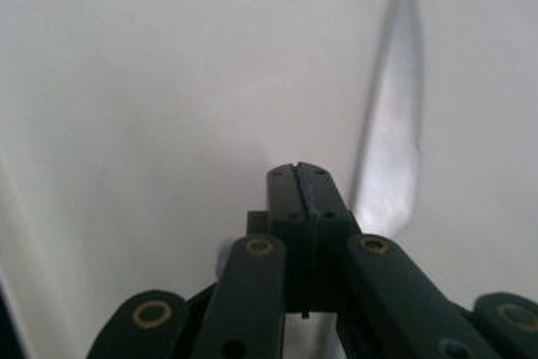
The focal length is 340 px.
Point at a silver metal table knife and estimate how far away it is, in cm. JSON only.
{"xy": [392, 142], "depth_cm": 13.1}
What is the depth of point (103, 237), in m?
0.139
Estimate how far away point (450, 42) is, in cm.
13.3
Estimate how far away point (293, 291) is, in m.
0.081
